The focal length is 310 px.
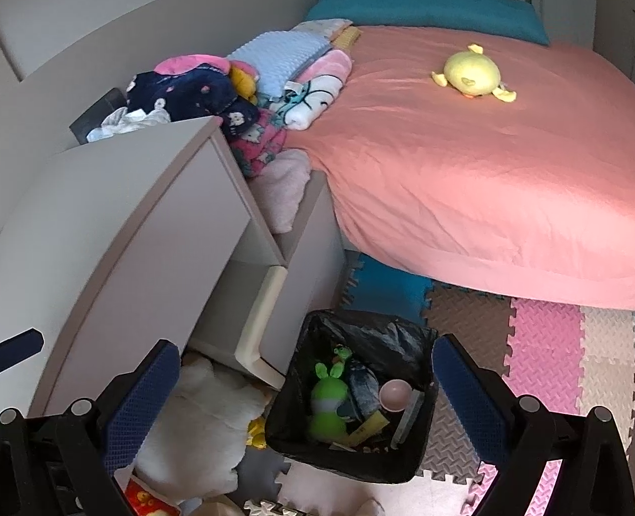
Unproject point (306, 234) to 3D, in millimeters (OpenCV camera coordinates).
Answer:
(-20, -44, 586)

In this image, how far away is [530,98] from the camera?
57.7cm

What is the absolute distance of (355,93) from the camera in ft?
2.298

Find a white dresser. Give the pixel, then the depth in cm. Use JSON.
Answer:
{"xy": [119, 238], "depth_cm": 22.7}

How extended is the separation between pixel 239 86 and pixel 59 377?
587 millimetres

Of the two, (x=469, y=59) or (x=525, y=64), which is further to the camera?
(x=525, y=64)

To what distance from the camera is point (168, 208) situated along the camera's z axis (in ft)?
0.918

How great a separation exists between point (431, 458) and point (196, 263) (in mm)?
671

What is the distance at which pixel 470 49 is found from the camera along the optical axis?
0.643 m

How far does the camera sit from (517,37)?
0.838m

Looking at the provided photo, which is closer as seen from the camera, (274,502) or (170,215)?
(170,215)

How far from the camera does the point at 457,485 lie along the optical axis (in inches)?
20.79

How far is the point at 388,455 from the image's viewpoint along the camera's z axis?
1.787 ft

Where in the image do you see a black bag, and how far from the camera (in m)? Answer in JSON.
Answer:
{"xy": [359, 466], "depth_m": 0.491}

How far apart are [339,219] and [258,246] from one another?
0.875ft

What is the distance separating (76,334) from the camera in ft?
0.623

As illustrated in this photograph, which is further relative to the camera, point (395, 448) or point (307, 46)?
point (307, 46)

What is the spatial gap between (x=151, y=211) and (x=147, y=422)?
233 millimetres

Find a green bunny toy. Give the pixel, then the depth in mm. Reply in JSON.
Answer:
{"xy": [325, 405], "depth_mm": 649}

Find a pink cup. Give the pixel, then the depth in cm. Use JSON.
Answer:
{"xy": [392, 392], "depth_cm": 64.0}

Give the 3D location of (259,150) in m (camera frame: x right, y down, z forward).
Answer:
(-0.116, -0.218, 0.590)
